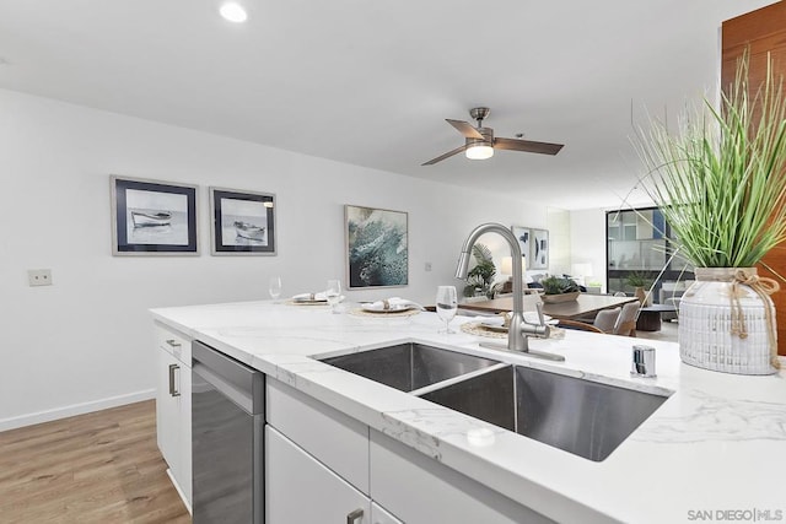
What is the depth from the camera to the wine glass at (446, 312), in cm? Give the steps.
Opposite edges: (446, 285), (446, 332)
Real span across the line of sight ≈ 15.6 cm
Span in pixels = 332 - 285 = 47 px
Focal length ≈ 380 px
Distance = focal length * real span / span in pixels = 380 * 15.6 / 47 = 126.1 cm
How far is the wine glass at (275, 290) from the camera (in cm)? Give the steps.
Opposite edges: (275, 276), (274, 302)
Real span across the line of sight ≈ 15.7 cm
Span in pixels = sqrt((275 - 274)^2 + (302 - 276)^2) = 26 px
Distance = focal length * real span / span in pixels = 380 * 15.7 / 26 = 229.5 cm
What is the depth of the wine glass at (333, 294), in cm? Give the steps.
Opposite edges: (332, 279), (336, 313)
Real span across the line of sight ≈ 17.6 cm
Span in pixels = sqrt((336 - 332)^2 + (313 - 279)^2) = 34 px
Distance = focal length * real span / span in pixels = 380 * 17.6 / 34 = 196.7 cm
